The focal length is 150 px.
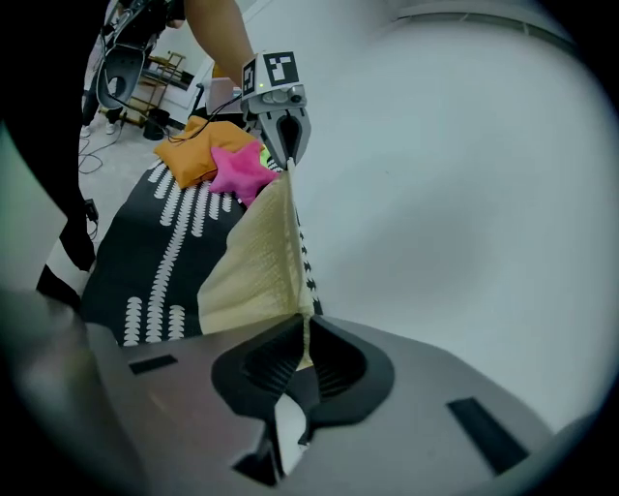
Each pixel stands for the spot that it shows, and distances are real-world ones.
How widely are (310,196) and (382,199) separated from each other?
0.976ft

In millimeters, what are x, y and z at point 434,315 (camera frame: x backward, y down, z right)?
(-231, 149, 259)

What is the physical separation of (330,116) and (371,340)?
1.01 m

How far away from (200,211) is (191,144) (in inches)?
13.93

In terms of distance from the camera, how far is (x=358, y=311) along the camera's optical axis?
345mm

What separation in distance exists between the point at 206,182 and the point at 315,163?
1.888ft

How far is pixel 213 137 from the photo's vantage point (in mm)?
575

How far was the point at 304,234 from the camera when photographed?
549 mm

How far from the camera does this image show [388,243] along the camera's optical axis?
343mm

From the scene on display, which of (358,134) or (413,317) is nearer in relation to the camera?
(413,317)

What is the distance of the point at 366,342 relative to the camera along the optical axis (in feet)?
0.22

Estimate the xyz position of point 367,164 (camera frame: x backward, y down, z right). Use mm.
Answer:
(-442, -272, 192)

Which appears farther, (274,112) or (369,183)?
(369,183)

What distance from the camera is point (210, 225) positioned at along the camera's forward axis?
0.56m

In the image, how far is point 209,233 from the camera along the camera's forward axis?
1.779 feet

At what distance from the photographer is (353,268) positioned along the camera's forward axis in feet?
1.27
